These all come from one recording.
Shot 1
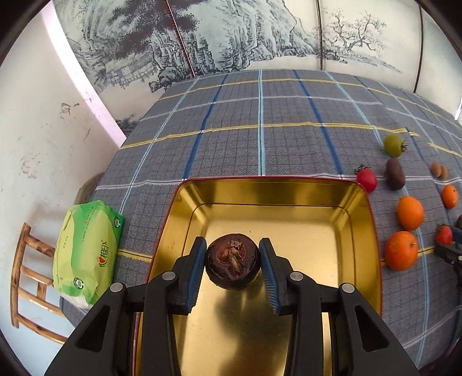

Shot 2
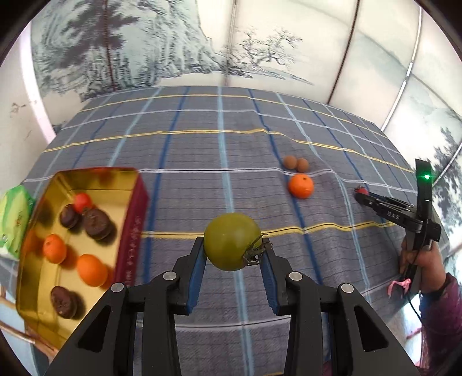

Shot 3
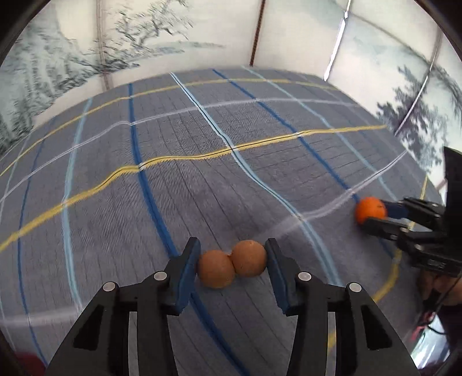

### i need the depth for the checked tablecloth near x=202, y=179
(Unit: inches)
6.0

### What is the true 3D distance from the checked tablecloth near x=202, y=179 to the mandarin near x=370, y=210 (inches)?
6.7

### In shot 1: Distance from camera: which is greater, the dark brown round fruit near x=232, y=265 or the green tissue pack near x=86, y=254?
green tissue pack

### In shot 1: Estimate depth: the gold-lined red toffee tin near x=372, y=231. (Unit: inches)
4.1

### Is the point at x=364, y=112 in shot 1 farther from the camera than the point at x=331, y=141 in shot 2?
No.

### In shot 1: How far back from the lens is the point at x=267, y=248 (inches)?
3.9

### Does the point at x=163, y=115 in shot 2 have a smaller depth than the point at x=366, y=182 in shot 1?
No.

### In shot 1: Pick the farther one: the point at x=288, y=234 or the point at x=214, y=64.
point at x=214, y=64

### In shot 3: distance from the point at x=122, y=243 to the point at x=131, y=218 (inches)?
0.9

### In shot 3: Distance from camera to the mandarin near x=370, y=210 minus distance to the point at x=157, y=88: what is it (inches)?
-5.6

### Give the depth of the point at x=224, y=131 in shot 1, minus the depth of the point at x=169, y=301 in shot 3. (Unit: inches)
8.6

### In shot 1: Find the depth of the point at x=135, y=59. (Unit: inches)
18.3

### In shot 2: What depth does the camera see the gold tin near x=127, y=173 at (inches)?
8.0

